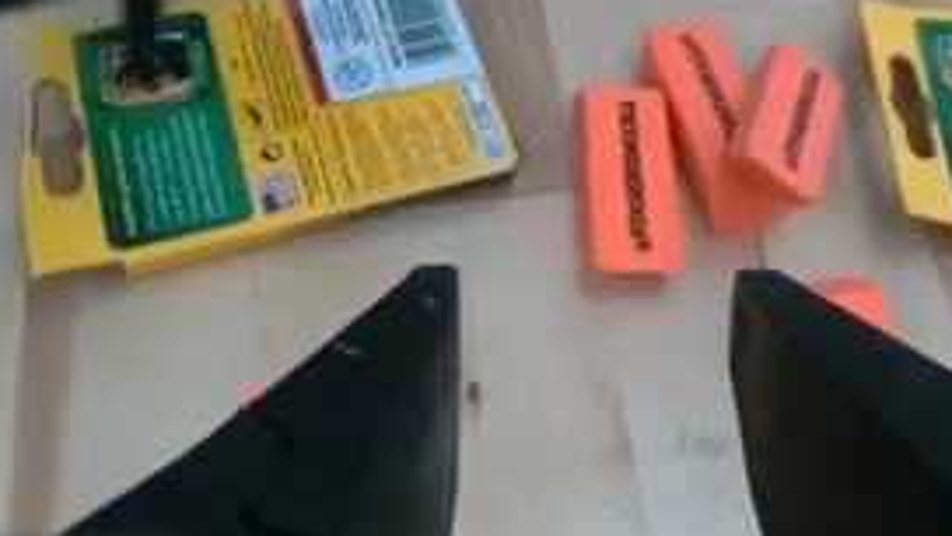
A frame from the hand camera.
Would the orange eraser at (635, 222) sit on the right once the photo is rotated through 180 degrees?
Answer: no
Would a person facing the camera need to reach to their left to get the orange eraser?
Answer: yes
